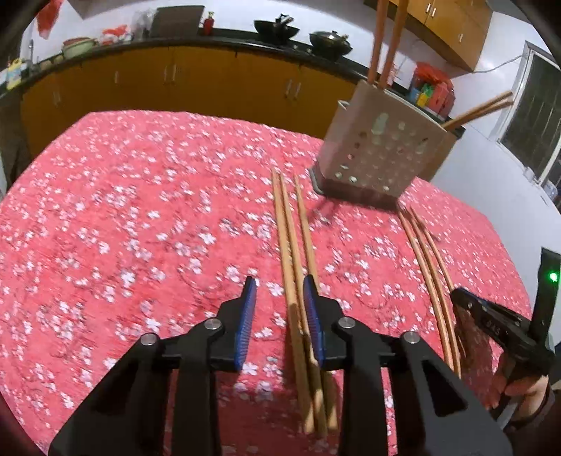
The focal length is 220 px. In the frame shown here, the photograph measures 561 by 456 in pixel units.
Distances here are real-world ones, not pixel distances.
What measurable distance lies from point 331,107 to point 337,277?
1.36 m

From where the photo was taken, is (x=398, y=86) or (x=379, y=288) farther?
(x=398, y=86)

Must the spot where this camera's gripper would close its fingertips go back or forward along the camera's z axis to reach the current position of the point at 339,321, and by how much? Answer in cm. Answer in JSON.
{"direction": "back", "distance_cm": 5.3}

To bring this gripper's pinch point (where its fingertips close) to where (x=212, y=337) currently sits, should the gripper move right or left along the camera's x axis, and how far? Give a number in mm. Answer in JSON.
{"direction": "left", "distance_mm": 25}

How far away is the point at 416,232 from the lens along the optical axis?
0.889 feet

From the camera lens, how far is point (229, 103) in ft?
3.78

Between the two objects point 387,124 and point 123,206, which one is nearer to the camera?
point 123,206

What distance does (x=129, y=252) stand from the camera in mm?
141

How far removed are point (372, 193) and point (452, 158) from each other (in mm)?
2004

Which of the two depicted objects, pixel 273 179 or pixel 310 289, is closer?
pixel 310 289

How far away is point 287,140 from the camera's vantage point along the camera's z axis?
13.17 inches

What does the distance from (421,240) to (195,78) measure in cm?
135.0

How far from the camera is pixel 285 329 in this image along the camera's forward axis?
5.54 inches

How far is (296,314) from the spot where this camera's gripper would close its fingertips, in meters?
0.04

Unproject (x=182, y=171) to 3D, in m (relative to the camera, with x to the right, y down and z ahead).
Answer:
(-0.108, -0.063, 0.219)

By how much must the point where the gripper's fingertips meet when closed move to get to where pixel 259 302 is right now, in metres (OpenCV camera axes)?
(-0.014, 0.019, 0.020)

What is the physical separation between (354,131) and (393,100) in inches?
2.17

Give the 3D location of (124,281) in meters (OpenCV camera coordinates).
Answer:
(-0.114, 0.039, 0.125)

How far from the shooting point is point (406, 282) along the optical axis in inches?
7.93

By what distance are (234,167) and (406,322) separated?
9.95 inches

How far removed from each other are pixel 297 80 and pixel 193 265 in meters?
1.31

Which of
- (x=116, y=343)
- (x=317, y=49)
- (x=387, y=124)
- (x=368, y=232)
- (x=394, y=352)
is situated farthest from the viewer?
(x=317, y=49)

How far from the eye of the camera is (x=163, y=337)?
0.366 feet

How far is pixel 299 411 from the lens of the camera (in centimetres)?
10.2

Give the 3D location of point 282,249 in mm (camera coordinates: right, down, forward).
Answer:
(2, 19, 186)

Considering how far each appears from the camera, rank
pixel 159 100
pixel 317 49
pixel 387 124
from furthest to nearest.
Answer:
pixel 317 49 > pixel 159 100 > pixel 387 124

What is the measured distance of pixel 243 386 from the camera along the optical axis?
107 millimetres
